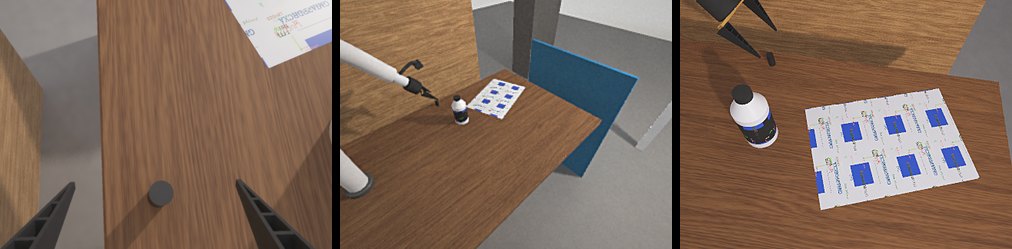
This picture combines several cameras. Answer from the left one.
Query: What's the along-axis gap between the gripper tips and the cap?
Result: 19 millimetres
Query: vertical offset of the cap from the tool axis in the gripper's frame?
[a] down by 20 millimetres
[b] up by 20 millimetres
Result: [a]
